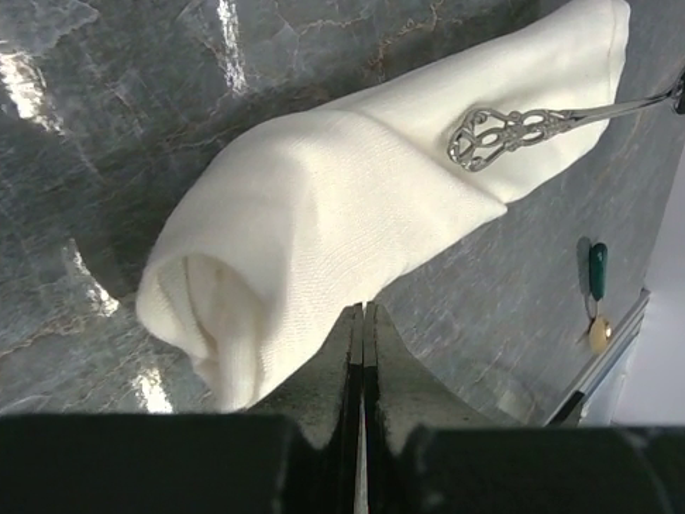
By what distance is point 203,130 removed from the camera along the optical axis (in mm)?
158

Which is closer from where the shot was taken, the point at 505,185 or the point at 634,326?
the point at 505,185

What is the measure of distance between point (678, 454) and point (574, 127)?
0.838ft

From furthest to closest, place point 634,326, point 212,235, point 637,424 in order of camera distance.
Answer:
point 637,424
point 634,326
point 212,235

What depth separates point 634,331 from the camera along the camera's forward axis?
0.749 m

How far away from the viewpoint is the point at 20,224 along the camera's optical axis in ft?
0.438

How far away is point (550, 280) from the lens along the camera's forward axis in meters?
0.421

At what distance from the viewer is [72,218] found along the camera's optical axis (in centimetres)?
14.2

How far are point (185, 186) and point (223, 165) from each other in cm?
1.9

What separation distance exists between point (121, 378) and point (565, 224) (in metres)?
0.333

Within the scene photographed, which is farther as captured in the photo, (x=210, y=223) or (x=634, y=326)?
(x=634, y=326)

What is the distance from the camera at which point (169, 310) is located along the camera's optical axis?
15.1 centimetres

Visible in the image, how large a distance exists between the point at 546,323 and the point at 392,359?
1.270 ft

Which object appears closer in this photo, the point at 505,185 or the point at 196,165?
the point at 196,165

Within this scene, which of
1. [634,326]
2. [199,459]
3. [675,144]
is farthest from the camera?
[634,326]

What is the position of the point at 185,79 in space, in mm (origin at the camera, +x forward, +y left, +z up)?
(148, 42, 47)

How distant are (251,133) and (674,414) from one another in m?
0.879

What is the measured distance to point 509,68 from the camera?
0.218 m

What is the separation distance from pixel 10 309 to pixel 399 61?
0.491 feet

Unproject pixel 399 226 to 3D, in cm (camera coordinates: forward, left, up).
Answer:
(19.6, -2.0, 1.1)

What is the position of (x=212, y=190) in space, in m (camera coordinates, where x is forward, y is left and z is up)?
(0.142, 0.033, 0.017)

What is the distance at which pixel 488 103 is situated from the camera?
0.217 metres

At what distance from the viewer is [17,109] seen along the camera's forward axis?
0.124 metres
